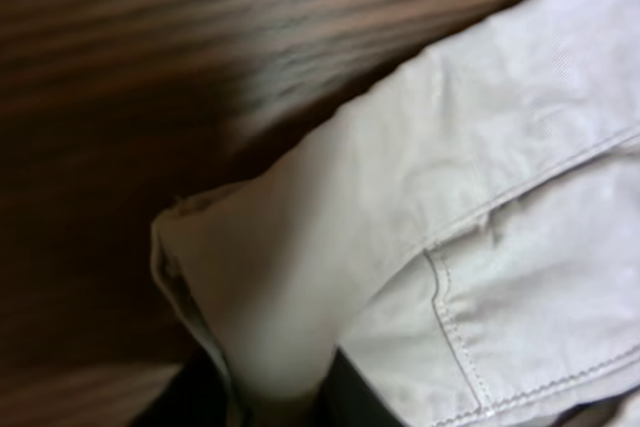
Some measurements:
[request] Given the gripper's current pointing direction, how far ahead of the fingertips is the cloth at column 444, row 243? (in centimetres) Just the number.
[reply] 1.4
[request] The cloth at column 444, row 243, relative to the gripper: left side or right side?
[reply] right
